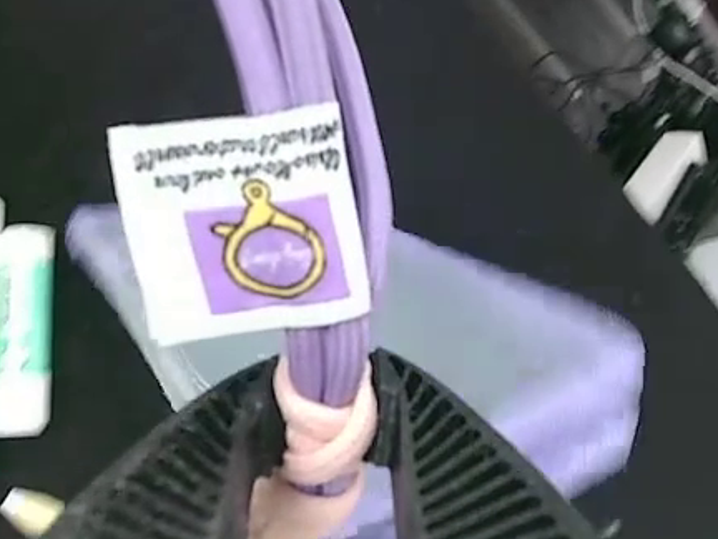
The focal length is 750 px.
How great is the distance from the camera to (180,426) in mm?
108

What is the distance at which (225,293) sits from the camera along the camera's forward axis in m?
0.102

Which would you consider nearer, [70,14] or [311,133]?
[311,133]

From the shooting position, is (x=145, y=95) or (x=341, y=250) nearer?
(x=341, y=250)

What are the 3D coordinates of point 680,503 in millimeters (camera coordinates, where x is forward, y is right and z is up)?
(443, 189, -137)

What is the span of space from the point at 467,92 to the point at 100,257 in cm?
21.6

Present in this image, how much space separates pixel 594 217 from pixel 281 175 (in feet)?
1.234

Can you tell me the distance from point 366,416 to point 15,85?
0.918 feet

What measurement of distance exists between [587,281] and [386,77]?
0.166 metres

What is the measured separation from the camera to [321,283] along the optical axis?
103mm

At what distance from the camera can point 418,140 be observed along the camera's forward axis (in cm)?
40.5

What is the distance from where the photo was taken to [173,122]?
357 millimetres

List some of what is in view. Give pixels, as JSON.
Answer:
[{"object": "lilac pouch", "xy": [517, 341]}]

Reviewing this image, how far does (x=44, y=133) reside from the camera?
0.335m

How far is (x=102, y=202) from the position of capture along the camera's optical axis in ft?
1.119

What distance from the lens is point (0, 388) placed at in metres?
0.312

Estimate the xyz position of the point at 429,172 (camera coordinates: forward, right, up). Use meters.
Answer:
(0.406, 0.038, 0.053)

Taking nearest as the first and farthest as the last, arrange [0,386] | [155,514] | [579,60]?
[155,514], [0,386], [579,60]
